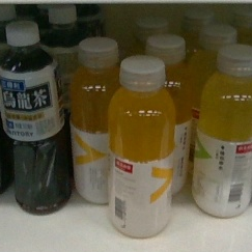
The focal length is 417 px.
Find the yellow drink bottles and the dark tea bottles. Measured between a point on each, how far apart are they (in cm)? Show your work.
Yellow drink bottles: at (141, 146), depth ≈ 37.2 cm
Dark tea bottles: at (27, 120), depth ≈ 39.8 cm
Offset in the image plane ≈ 11.0 cm
Depth offset = 39.8 - 37.2 = 2.6 cm
Straight-line distance = sqrt(offset in the image plane^2 + depth offset^2) = sqrt(11.0^2 + 2.6^2) = 11.3 cm
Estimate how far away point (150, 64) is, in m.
0.361
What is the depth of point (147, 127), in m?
0.368
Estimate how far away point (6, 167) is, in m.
0.481
